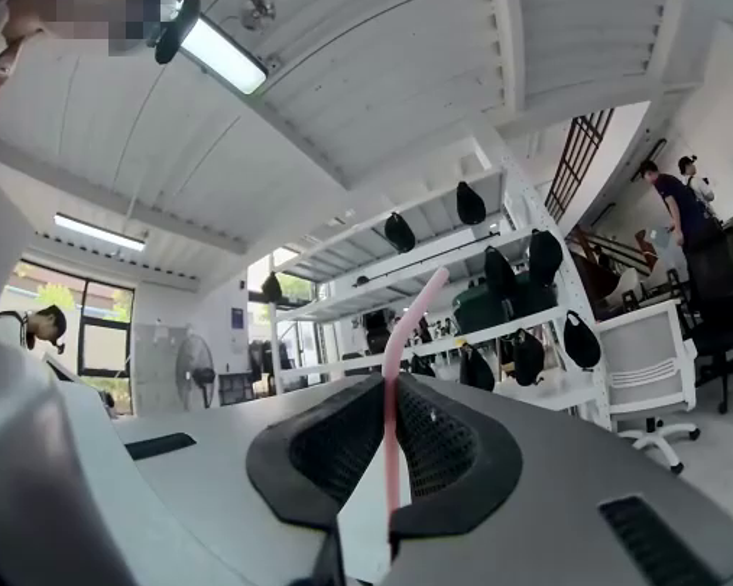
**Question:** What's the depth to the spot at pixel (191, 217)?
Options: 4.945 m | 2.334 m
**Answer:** 2.334 m

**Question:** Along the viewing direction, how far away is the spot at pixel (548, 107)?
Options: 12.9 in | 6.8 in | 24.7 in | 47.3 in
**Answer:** 47.3 in

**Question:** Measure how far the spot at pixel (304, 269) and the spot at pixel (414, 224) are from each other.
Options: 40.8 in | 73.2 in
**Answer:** 40.8 in

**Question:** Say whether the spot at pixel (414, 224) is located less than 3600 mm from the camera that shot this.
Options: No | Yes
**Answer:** Yes

